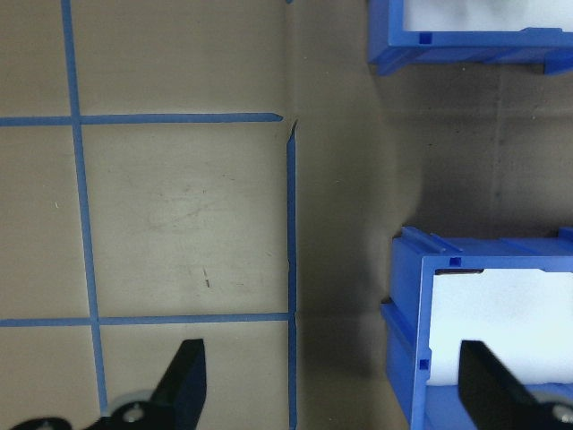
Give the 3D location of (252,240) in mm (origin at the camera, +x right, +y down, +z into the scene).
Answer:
(-45, 30, 491)

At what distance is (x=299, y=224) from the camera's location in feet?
1.604

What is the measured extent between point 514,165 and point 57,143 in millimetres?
525

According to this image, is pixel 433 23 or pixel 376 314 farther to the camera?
pixel 376 314

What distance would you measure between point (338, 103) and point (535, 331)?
36.0 cm

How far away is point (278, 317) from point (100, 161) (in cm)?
27.7

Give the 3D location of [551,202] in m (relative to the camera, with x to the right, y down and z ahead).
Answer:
(0.312, -0.015, 0.493)

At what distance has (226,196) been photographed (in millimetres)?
481

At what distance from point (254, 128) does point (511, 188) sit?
0.309 meters

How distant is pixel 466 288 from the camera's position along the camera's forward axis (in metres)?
0.492

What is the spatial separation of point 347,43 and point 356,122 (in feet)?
0.282

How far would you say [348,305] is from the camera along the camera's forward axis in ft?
1.664

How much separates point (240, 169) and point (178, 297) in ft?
0.565

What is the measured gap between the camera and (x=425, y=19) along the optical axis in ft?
1.446

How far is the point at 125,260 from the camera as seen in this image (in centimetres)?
49.1

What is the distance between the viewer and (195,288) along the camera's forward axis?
499 millimetres

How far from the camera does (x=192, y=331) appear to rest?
508mm

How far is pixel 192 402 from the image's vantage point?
126 mm

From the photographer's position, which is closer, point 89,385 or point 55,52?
point 55,52

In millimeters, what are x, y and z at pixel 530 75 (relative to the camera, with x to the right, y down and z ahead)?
(272, -158, 468)

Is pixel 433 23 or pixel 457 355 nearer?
pixel 433 23
